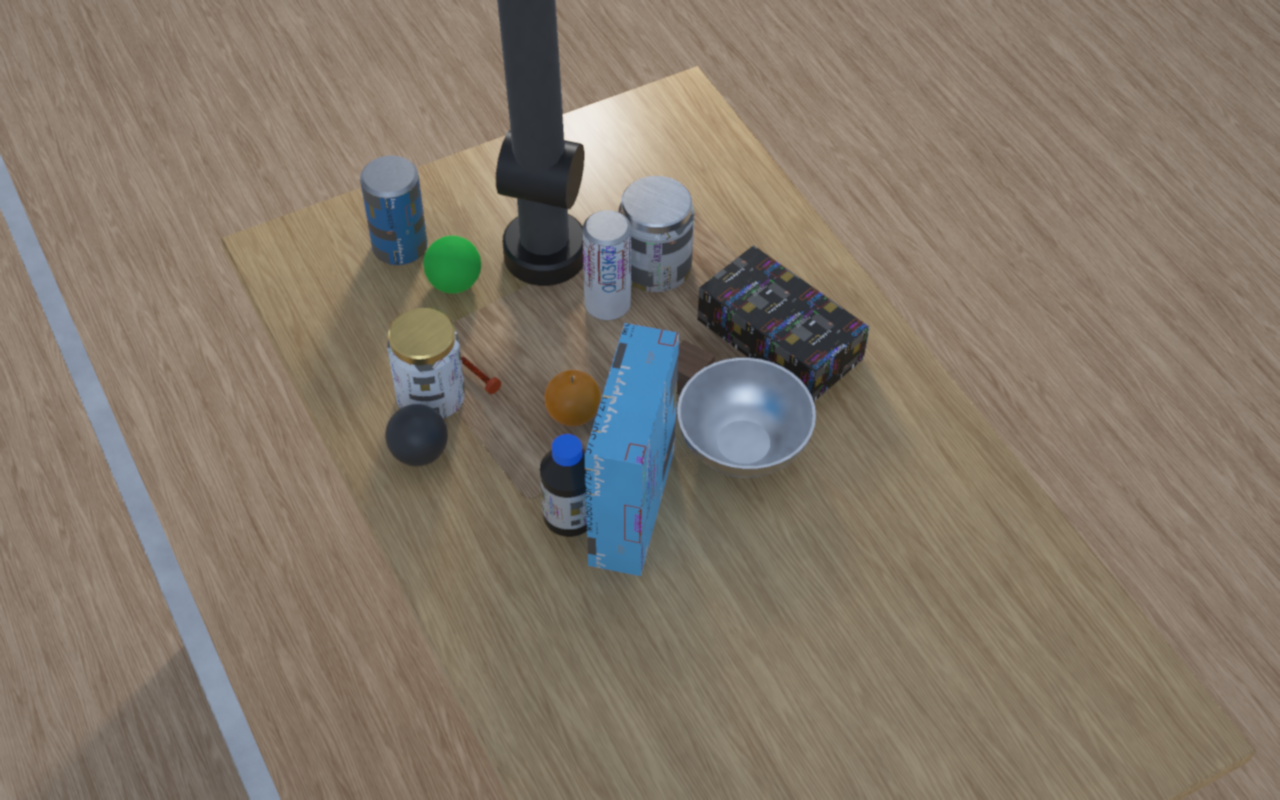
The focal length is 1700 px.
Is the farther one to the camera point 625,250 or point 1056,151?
point 1056,151

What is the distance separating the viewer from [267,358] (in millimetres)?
2966

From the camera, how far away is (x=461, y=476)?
1818mm

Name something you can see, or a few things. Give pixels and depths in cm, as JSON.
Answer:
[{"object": "bowl", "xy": [746, 417], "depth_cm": 186.3}, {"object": "can", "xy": [607, 264], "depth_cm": 186.8}]

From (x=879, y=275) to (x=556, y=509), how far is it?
1.493 metres

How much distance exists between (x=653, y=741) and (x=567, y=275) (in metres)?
0.590

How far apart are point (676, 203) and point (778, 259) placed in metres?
0.170

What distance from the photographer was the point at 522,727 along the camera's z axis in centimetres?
164.1

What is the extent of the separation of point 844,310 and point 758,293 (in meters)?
0.097

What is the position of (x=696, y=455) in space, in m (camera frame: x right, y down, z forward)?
(0.059, 0.058, 1.787)

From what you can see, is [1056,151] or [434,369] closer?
[434,369]

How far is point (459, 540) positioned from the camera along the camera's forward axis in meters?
1.770

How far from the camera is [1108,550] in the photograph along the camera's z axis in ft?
8.994

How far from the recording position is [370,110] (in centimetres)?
334.4

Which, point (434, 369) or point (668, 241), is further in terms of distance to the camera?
point (668, 241)

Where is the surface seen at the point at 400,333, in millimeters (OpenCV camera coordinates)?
(-252, -70, 1789)

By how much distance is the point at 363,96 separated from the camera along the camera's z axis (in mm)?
3368

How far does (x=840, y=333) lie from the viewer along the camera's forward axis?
1866mm
